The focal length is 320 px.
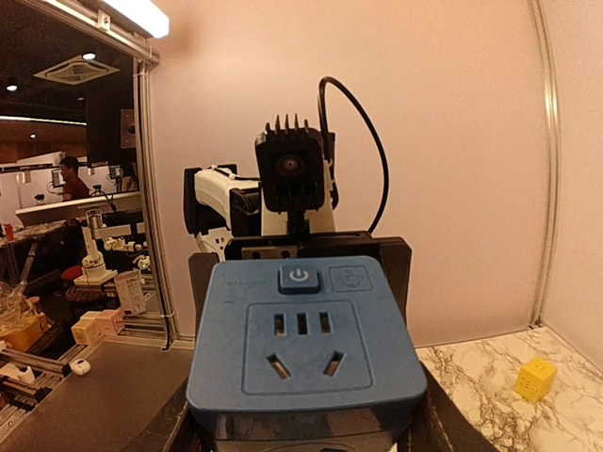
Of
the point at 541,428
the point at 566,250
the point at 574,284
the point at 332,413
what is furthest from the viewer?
the point at 566,250

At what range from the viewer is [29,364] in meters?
0.594

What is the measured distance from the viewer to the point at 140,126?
0.698 m

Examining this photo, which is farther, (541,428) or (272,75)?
(272,75)

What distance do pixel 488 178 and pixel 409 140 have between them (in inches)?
9.05

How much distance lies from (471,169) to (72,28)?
881 mm

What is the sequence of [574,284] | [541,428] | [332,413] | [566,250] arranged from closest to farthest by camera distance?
[332,413], [541,428], [574,284], [566,250]

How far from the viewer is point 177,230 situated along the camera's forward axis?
76.1 centimetres

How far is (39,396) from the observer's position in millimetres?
484

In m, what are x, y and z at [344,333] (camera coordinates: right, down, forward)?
(0.014, 0.030, 0.084)

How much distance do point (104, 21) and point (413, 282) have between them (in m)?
0.875

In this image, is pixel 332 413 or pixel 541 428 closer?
pixel 332 413

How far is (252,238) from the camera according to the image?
0.735 feet

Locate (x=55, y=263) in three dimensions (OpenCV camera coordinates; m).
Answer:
(-2.750, 0.453, 3.034)

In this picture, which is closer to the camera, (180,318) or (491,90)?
(491,90)

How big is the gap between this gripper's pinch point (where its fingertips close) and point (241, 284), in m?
0.038

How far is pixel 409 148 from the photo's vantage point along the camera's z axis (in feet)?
2.282

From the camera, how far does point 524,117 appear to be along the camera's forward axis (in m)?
0.659

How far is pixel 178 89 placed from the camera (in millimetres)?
694

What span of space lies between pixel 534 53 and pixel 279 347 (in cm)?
97.1

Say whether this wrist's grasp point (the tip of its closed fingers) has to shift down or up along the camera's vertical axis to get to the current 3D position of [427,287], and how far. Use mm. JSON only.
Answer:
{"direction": "down", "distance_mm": 108}

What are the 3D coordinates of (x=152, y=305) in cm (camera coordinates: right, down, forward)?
(-46.6, 26.9, 98.0)

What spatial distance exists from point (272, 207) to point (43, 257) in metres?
3.894

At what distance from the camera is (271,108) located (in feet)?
2.278

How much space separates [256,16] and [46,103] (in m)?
4.429

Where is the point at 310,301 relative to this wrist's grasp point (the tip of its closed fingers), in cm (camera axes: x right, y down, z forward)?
(0.4, -2.9, 0.2)

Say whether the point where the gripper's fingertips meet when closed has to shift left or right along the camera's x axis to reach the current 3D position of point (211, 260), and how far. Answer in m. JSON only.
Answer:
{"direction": "left", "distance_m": 0.051}
